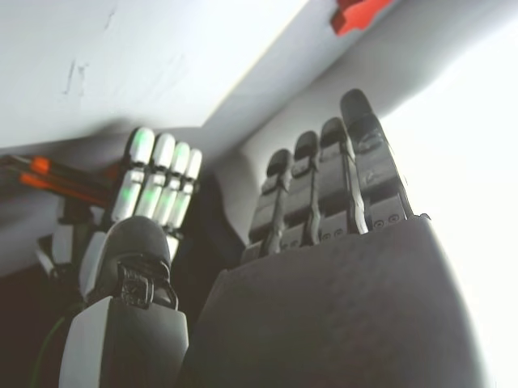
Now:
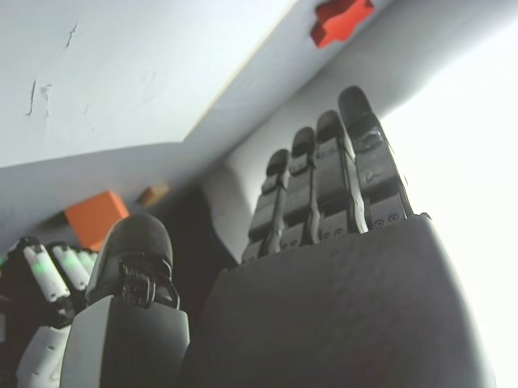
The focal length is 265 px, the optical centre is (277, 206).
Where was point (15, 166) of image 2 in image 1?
[49, 144]
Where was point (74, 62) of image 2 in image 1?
[110, 43]
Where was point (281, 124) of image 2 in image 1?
[296, 113]
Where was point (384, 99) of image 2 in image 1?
[399, 89]
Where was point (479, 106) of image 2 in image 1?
[496, 97]
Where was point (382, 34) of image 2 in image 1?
[401, 23]
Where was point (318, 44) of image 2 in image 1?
[337, 31]
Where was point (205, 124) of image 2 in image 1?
[223, 110]
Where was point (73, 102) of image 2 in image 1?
[106, 82]
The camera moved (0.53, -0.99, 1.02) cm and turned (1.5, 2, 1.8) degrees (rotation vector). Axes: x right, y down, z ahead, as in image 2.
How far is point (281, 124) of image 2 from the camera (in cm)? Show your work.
In image 1: (296, 113)
Lens distortion: small
Without the rotation = (296, 113) rotated by (-1.5, -2, -1.8) degrees = (284, 120)
Disparity in y = 120 − 124 = -4 px, too small to triangulate
Estimated depth ≈ 41.1 cm
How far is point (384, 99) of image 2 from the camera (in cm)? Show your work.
In image 1: (399, 89)
Lens distortion: small
Without the rotation = (399, 89) rotated by (-1.5, -2, -1.8) degrees = (383, 95)
Disparity in y = 95 − 99 = -4 px, too small to triangulate
Estimated depth ≈ 32.2 cm
